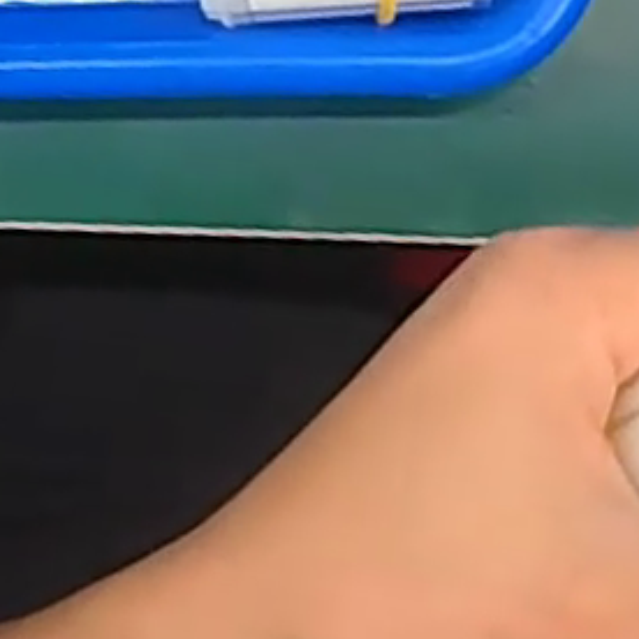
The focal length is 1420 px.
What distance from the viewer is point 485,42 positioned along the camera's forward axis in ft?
0.96

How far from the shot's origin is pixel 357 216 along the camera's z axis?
318 millimetres

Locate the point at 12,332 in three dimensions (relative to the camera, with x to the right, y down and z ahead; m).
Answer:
(-0.114, 0.005, 0.522)

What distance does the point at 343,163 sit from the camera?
12.39 inches

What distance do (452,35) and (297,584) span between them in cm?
12.0

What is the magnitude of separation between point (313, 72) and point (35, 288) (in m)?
0.26

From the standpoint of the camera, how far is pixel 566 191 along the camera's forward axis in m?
0.32

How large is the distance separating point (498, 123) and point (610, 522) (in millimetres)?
121

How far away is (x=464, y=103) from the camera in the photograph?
31.9cm

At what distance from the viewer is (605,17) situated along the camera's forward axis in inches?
12.72

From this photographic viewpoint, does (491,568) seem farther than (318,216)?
No

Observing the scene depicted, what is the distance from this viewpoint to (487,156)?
0.32 metres

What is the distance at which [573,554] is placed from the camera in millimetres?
220

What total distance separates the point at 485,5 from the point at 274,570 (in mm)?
125

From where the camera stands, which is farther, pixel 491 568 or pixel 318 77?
pixel 318 77

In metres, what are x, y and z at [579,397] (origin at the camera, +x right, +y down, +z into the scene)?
(0.041, 0.012, 0.230)

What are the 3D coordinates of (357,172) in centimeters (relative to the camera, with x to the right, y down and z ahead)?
(0.8, -3.2, 31.5)

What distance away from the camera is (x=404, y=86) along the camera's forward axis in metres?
0.29

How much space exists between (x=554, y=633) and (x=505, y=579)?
0.41 inches
